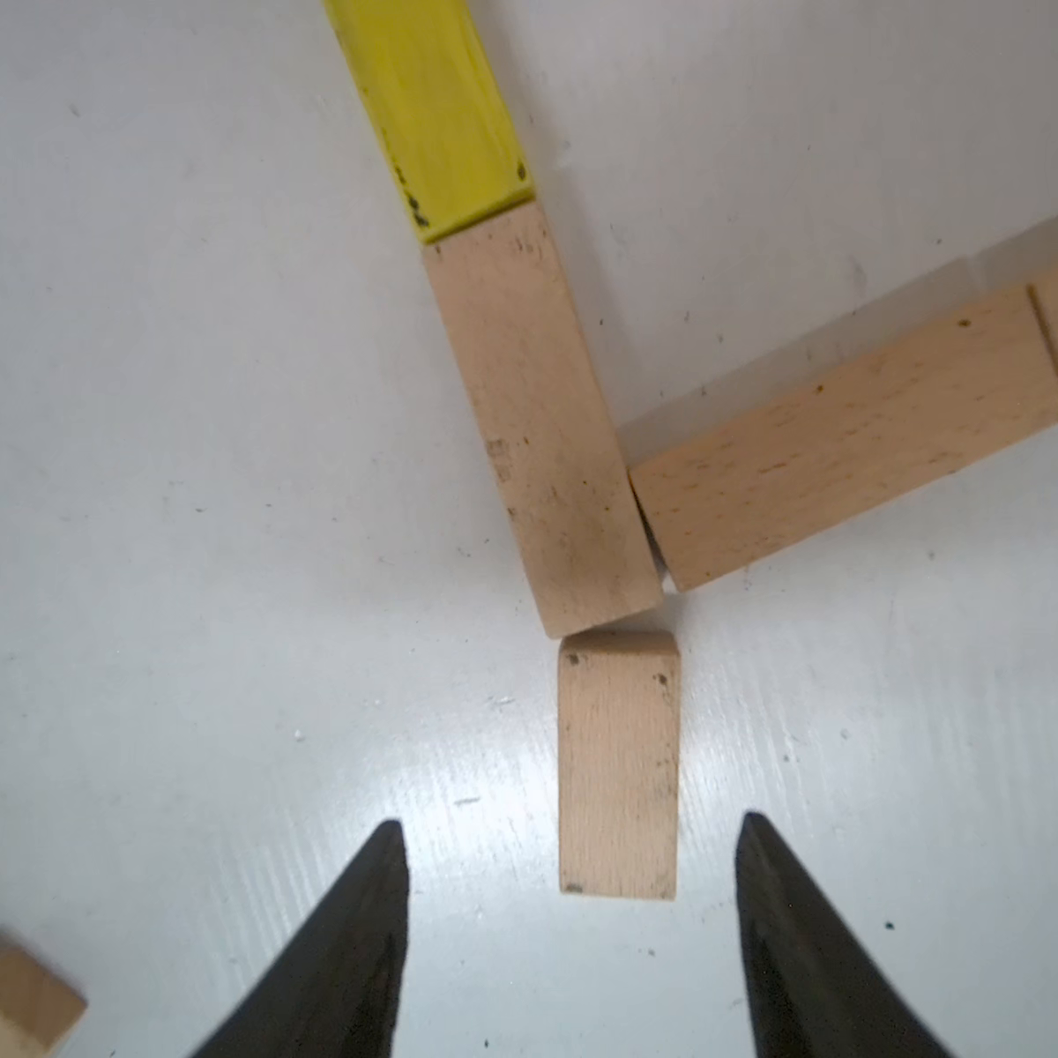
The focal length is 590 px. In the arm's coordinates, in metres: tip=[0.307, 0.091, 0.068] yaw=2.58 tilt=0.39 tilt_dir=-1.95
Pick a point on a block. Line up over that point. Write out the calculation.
Block: pixel (616, 689)
Where the gripper would land: (569, 727)
Offset right in the picture ≈ 0.012 m
Offset up in the picture ≈ 0.010 m
Picture right, in the arm's axes = (cos(yaw), sin(yaw)) = (cos(2.58), sin(2.58)) = (-0.846, 0.533)
Picture up, in the arm's axes = (-sin(yaw), cos(yaw)) = (-0.533, -0.846)
Move = offset right × picture right + offset up × picture up = 0.012 × (-0.846, 0.533) + 0.010 × (-0.533, -0.846) = (-0.015, -0.002) m
Goal = tip + move = (0.307, 0.091) + (-0.015, -0.002) = (0.292, 0.089) m
Distance to move = √((-0.015)² + (-0.002)²) = 0.015 m
Lined up before moving (within 0.02 m)? 0.015 < 0.02, so yes
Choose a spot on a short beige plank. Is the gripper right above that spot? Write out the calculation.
Short beige plank: pixel (934, 402)
Where the gripper would land: (569, 727)
Offset right in the picture ≈ 0.078 m
Offset up in the picture ≈ 0.073 m
Picture right, in the arm's axes = (cos(yaw), sin(yaw)) = (cos(2.58), sin(2.58)) = (-0.846, 0.533)
Picture up, in the arm's axes = (-sin(yaw), cos(yaw)) = (-0.533, -0.846)
Move = offset right × picture right + offset up × picture up = 0.078 × (-0.846, 0.533) + 0.073 × (-0.533, -0.846) = (-0.105, -0.020) m
Goal = tip + move = (0.307, 0.091) + (-0.105, -0.020) = (0.202, 0.071) m
Distance to move = √((-0.105)² + (-0.020)²) = 0.107 m
Lined up (within 0.02 m)? 0.107 ≥ 0.02, so no
